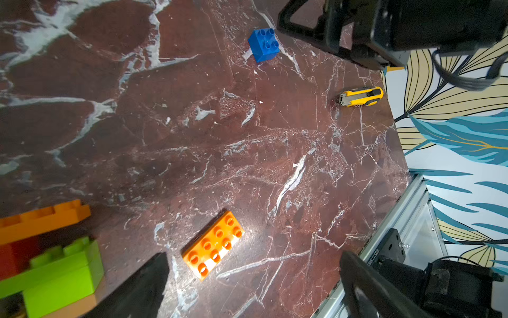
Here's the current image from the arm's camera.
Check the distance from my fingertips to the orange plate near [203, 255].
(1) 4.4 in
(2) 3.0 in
1
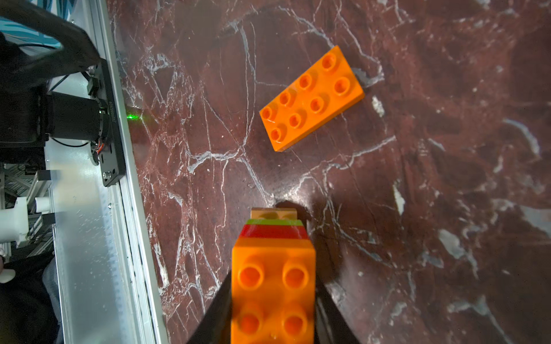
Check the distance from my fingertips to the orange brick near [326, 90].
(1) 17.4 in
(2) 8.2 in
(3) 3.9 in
3
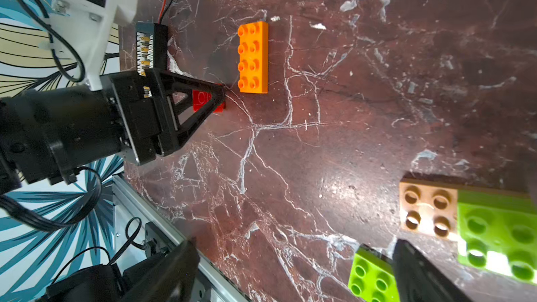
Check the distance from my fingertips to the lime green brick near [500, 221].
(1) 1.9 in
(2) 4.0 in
2
